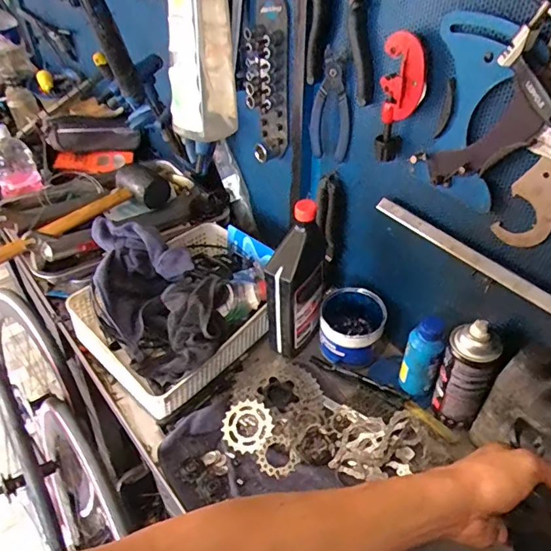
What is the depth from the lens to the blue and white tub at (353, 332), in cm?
77.7
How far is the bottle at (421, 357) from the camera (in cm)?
68.0
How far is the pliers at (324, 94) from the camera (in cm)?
68.5
